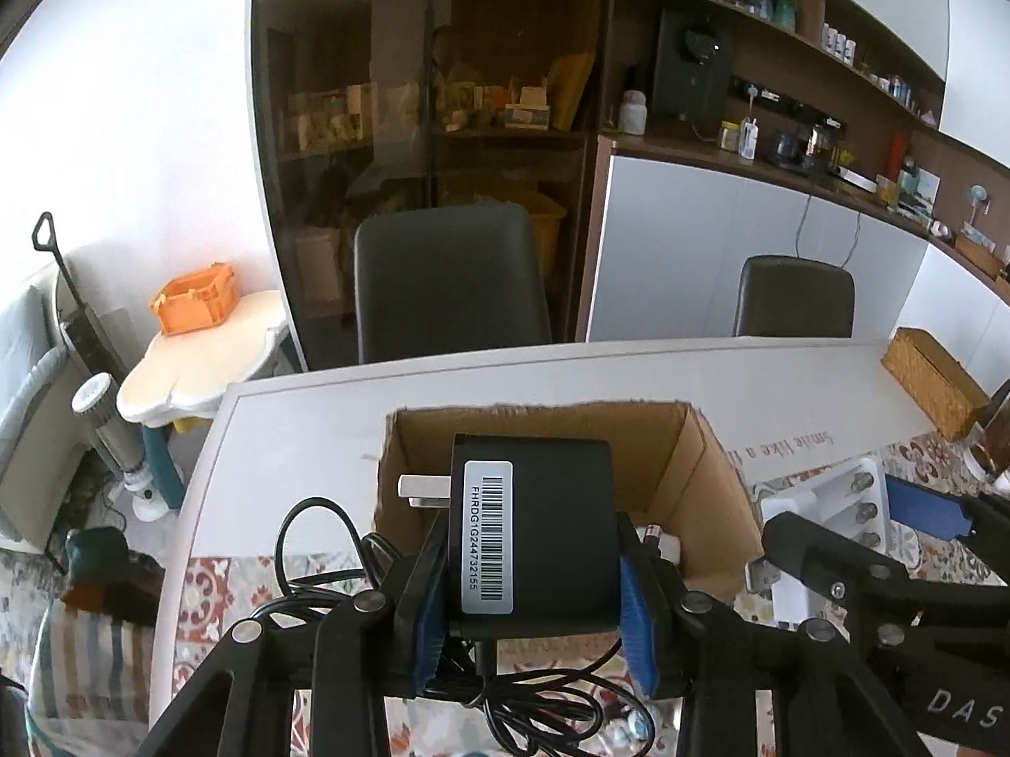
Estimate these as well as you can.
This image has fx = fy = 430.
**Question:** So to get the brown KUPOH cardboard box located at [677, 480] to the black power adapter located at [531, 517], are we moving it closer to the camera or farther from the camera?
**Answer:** closer

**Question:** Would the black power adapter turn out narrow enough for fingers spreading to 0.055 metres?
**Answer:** Yes

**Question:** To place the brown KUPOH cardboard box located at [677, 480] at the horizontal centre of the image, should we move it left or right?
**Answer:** left

